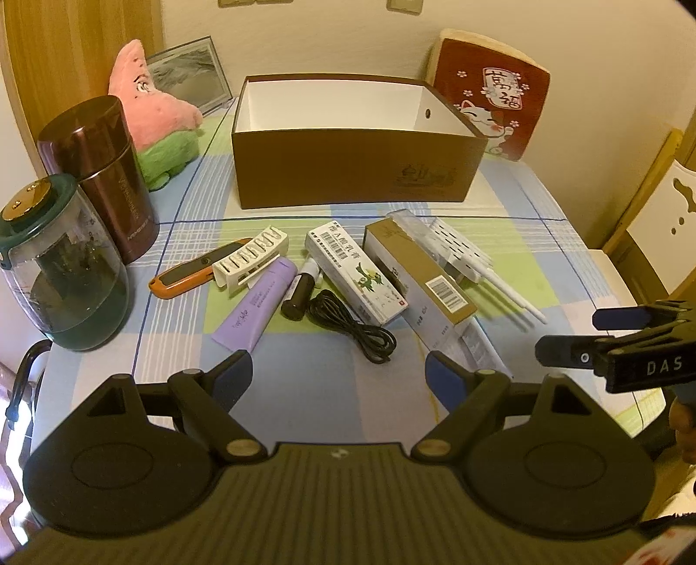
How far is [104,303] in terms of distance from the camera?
0.250m

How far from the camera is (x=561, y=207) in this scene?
3.684 ft

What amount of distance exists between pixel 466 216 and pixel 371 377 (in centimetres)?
30.1

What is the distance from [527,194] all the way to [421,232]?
0.345 metres

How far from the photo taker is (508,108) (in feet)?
1.710

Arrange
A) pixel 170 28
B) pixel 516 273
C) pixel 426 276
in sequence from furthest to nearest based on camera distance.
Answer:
pixel 170 28 > pixel 516 273 > pixel 426 276

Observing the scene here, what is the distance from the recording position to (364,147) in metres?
0.380

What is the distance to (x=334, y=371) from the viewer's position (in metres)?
0.297

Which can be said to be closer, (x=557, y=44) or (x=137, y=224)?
(x=137, y=224)

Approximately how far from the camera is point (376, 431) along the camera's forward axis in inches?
10.31

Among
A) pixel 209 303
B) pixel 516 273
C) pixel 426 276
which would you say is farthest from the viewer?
pixel 516 273

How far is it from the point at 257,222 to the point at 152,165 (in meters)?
0.188

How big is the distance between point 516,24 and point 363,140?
0.693 m

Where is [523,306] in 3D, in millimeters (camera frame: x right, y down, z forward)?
(208, 33, 324)

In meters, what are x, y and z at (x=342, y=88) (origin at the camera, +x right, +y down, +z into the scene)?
(0.005, -0.350, 0.532)

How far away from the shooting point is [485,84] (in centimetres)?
50.1

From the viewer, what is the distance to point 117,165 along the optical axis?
0.892ft

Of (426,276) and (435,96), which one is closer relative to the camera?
(426,276)

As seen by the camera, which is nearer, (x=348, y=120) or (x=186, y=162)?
(x=186, y=162)

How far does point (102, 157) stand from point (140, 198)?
0.084 meters

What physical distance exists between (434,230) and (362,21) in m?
0.582

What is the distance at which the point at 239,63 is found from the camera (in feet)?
2.038

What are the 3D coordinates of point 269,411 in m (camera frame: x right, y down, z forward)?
(-0.062, 0.120, 0.266)
